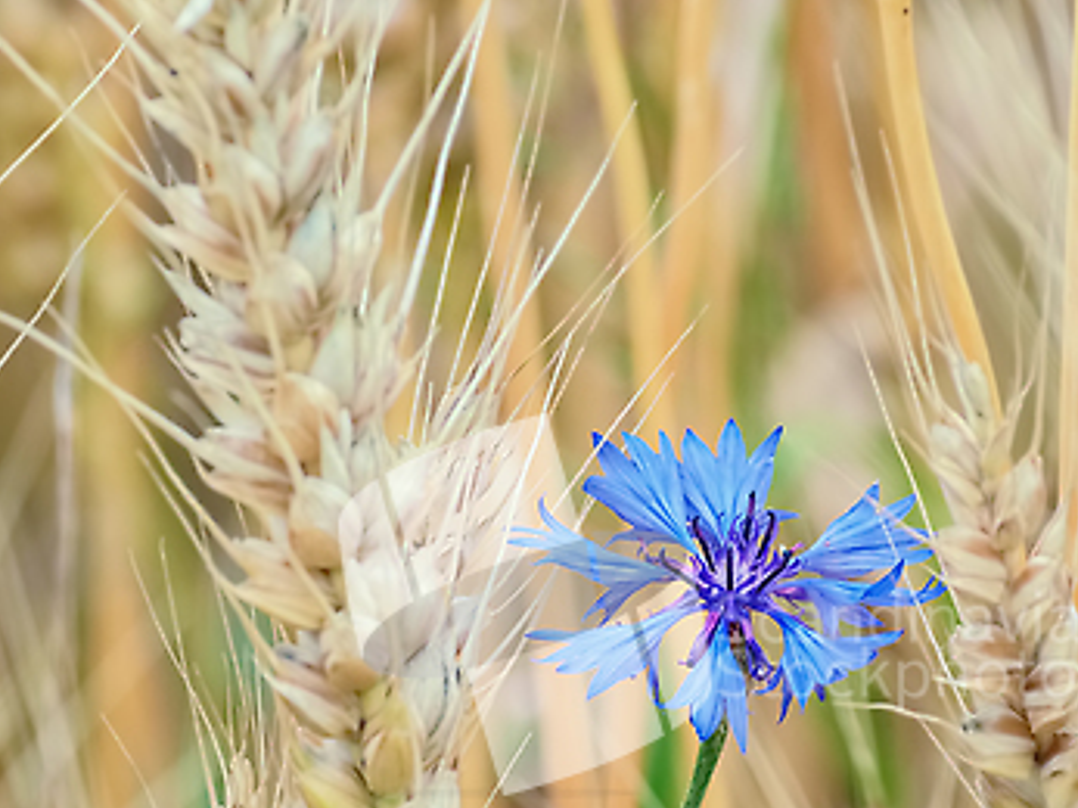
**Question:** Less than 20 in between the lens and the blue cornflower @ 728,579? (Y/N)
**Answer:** Y.

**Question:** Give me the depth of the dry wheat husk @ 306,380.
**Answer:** Maybe 5.9 in.

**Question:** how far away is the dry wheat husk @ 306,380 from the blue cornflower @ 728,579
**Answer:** Around 2.1 in.

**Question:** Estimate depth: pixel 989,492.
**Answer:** Its depth is about 6.6 in.

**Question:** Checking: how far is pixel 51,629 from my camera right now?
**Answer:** Roughly 8.6 in from the viewpoint.

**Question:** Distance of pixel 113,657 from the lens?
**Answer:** Looks like 8.7 in.

